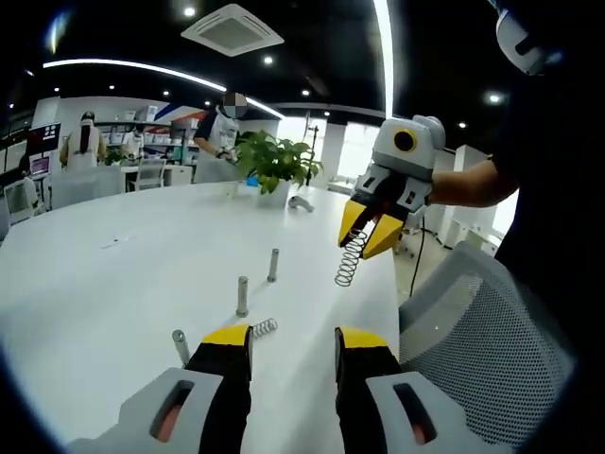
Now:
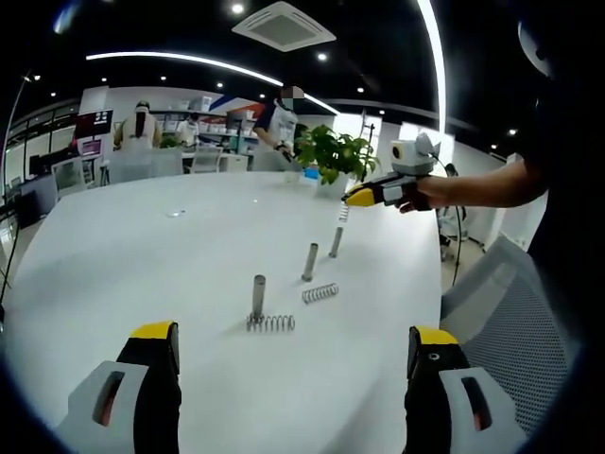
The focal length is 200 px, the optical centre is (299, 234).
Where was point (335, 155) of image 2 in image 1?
[274, 162]
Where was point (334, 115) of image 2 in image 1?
[278, 120]
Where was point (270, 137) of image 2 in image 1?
[211, 146]
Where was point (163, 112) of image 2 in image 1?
[110, 123]
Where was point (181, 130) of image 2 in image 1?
[127, 143]
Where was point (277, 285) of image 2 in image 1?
[209, 325]
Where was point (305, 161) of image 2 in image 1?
[245, 169]
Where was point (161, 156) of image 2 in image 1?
[101, 175]
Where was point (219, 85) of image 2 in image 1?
[166, 93]
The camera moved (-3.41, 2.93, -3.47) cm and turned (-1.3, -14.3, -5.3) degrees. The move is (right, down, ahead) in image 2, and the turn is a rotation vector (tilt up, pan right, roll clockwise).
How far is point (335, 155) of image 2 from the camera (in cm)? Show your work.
Same point in image 1: (274, 162)
Lens distortion: small
Corrected for the turn = (274, 162) rotated by (1.3, 14.3, 5.3) degrees = (331, 157)
Shift in x = 331 - 335 = -4 px, too small to triangulate
Estimated depth: about 82.6 cm
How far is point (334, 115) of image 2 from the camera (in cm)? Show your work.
Same point in image 1: (278, 120)
Lens distortion: too large to triangulate
Estimated depth: about 522.9 cm
